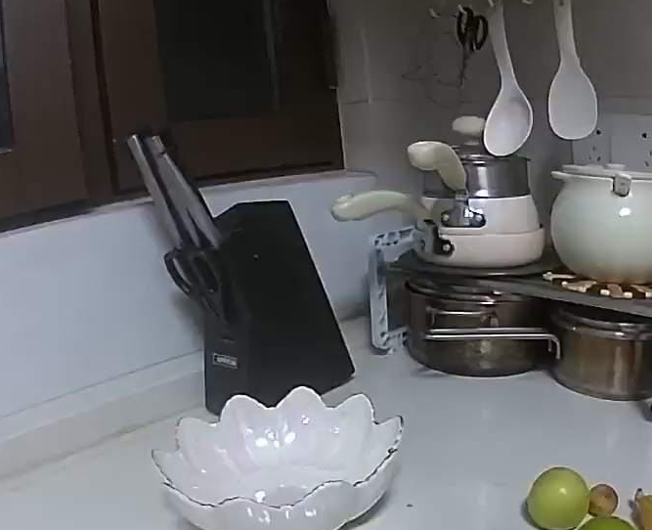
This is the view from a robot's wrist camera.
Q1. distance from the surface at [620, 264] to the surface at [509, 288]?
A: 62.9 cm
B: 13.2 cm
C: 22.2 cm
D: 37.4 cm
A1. B

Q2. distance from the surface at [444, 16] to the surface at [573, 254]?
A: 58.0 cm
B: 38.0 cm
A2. B

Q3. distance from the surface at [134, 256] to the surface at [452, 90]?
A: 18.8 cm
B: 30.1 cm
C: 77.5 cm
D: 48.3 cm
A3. D

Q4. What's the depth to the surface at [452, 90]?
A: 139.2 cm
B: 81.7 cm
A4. B

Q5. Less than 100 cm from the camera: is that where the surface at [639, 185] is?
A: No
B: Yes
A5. B

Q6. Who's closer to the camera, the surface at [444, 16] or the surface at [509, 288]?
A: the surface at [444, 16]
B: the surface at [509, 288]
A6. B

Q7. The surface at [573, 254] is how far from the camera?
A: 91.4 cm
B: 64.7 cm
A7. B

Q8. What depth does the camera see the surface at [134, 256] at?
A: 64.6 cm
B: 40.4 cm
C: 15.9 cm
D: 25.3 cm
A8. A

